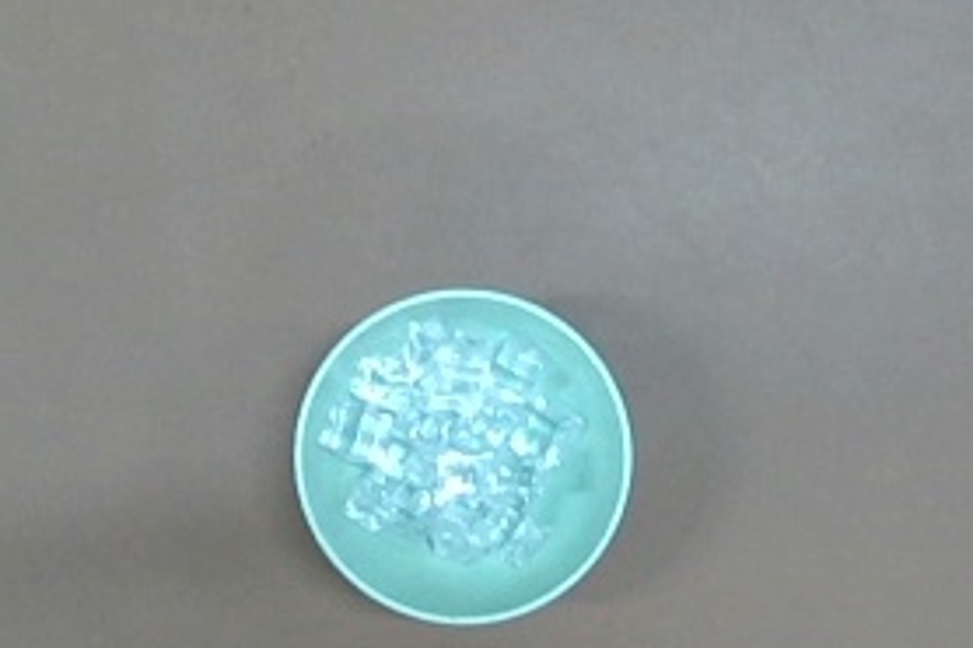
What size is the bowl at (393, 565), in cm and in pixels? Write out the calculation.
Physical size ≈ 13.6 cm
Opposite edges: (295, 457), (631, 457)
Size in pixels = 631 − 295 = 336 px
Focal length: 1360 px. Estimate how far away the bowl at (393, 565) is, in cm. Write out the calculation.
Distance from the camera = focal length × physical size ÷ size in pixels = 1360 × 13.6 ÷ 336 = 55.0 cm
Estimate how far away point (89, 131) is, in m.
0.578
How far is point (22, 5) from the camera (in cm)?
57.2
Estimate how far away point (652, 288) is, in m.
0.590
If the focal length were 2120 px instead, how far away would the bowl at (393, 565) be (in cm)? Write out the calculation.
Distance from the camera = focal length × physical size ÷ size in pixels = 2120 × 13.6 ÷ 336 = 85.8 cm
